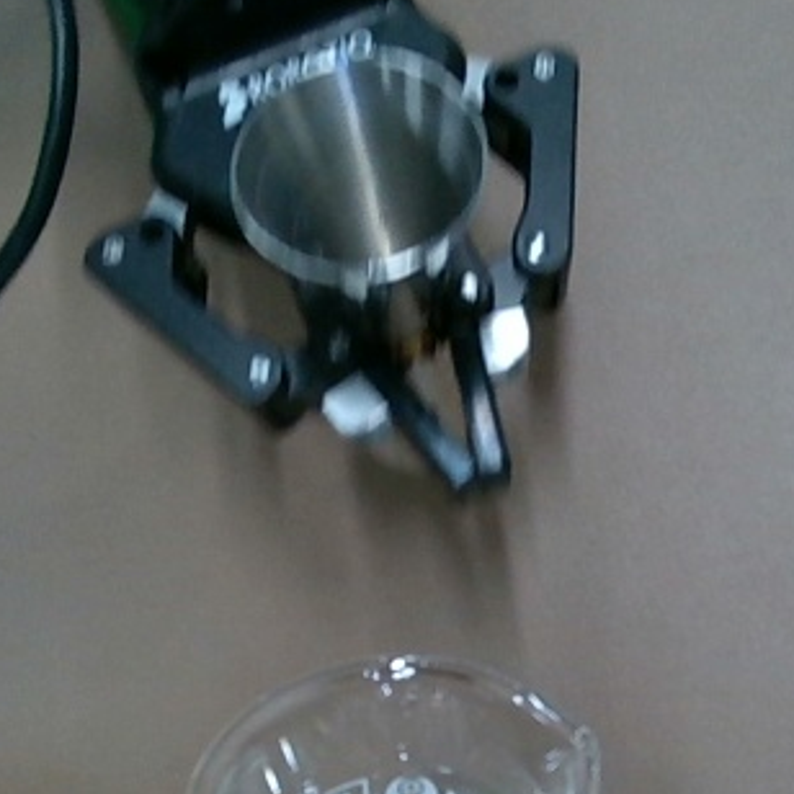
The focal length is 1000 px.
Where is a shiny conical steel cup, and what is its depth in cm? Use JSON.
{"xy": [359, 163], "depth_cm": 19.9}
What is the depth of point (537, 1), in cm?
34.0
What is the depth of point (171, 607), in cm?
34.5
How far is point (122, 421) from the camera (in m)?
0.357
